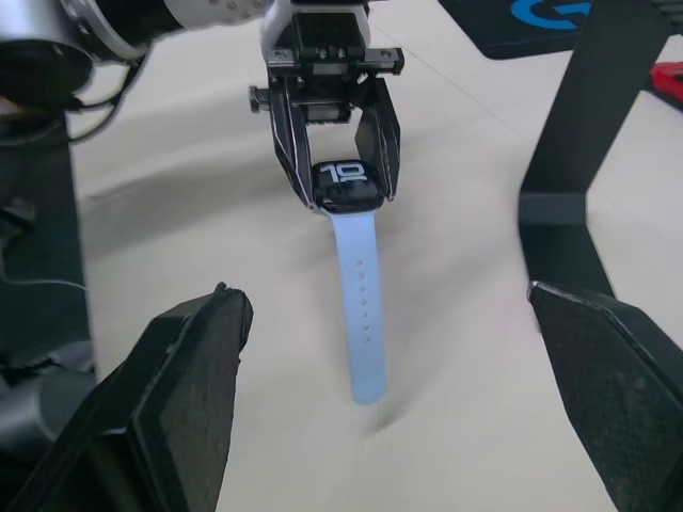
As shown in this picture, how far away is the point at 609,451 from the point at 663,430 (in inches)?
0.60

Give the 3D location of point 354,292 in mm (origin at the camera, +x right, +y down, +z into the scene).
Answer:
(5, 19, 201)

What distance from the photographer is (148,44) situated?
0.267 m

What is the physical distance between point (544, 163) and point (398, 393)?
18.8 cm

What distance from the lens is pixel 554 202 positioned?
313 mm

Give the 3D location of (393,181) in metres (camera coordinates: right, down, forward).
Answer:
(0.024, -0.035, 0.206)

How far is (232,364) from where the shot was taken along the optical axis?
0.087 meters

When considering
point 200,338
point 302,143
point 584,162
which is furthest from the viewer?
point 584,162

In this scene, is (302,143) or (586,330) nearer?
(586,330)

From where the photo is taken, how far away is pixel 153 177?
0.373 meters

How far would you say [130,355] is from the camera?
2.47 inches

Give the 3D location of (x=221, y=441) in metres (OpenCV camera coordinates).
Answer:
(-0.022, 0.034, 0.077)

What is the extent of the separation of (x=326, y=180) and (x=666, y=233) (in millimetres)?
271

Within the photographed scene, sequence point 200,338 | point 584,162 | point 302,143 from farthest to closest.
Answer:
1. point 584,162
2. point 302,143
3. point 200,338

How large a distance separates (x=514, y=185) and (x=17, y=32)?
34.8 cm

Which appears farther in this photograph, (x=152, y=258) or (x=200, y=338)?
(x=152, y=258)

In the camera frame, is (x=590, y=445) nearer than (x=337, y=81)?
Yes

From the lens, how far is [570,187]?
307 millimetres

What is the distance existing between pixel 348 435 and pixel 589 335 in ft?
0.573

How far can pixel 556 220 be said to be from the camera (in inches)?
12.37

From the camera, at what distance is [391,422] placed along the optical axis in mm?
228

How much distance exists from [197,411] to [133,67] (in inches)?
11.87

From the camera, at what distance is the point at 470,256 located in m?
0.302
